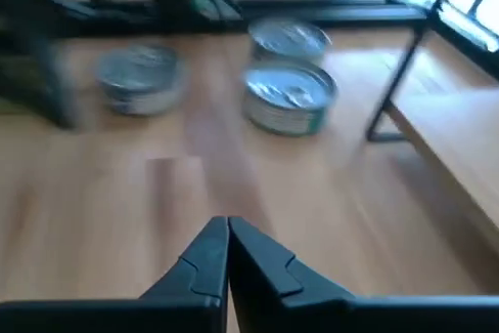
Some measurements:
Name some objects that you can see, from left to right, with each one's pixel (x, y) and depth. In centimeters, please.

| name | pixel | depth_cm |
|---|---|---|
| metal tin can | [146, 80] | 31.2 |
| metal tin can | [282, 96] | 30.4 |
| metal tin can | [289, 38] | 37.7 |

